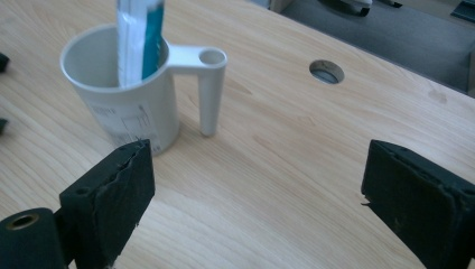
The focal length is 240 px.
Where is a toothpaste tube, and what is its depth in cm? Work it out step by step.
Pixel: (139, 12)
Edge pixels: (118, 43), (160, 43)
Span in pixels = 160 − 118 = 42 px
Real span ≈ 3.2 cm
Depth = focal length × real span / span in pixels = 240 × 3.2 / 42 = 18.3 cm
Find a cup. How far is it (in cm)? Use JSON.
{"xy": [133, 111], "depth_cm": 17.6}
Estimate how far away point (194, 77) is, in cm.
30.6
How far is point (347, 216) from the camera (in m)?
0.224
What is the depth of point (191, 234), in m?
0.203
